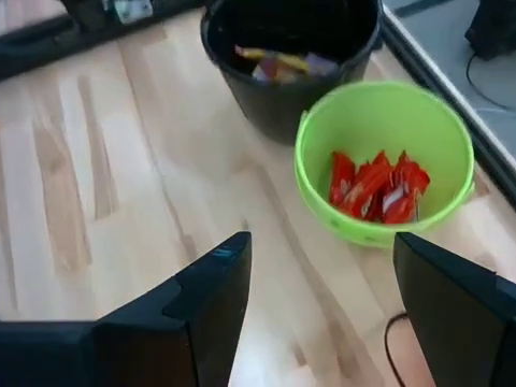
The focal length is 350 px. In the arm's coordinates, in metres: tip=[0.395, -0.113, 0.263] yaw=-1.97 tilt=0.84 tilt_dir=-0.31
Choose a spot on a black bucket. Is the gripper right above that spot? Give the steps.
Black bucket: pixel (329, 28)
Going straight down, the gripper lands at: (333, 332)
Offset right in the picture ≈ 0.008 m
Offset up in the picture ≈ 0.343 m
Picture right, in the arm's axes = (cos(yaw), sin(yaw)) = (cos(-1.97), sin(-1.97)) = (-0.389, -0.921)
Picture up, in the arm's axes = (-sin(yaw), cos(yaw)) = (0.921, -0.389)
Move = offset right * picture right + offset up * picture up = 0.008 * (-0.389, -0.921) + 0.343 * (0.921, -0.389) = (0.313, -0.141) m
New position = tip + move = (0.395, -0.113) + (0.313, -0.141) = (0.708, -0.254) m
Distance to move = sqrt(0.313^2 + (-0.141)^2) = 0.343 m
Lined up (within 0.02 m)? 0.343 >= 0.02, so no
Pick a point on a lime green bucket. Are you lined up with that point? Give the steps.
Lime green bucket: pixel (375, 116)
Going straight down, the gripper lands at: (333, 332)
Offset right in the picture ≈ 0.050 m
Offset up in the picture ≈ 0.198 m
Picture right, in the arm's axes = (cos(yaw), sin(yaw)) = (cos(-1.97), sin(-1.97)) = (-0.389, -0.921)
Picture up, in the arm's axes = (-sin(yaw), cos(yaw)) = (0.921, -0.389)
Move = offset right * picture right + offset up * picture up = 0.050 * (-0.389, -0.921) + 0.198 * (0.921, -0.389) = (0.163, -0.123) m
New position = tip + move = (0.395, -0.113) + (0.163, -0.123) = (0.558, -0.236) m
Distance to move = sqrt(0.163^2 + (-0.123)^2) = 0.204 m
Lined up (within 0.02 m)? 0.204 >= 0.02, so no
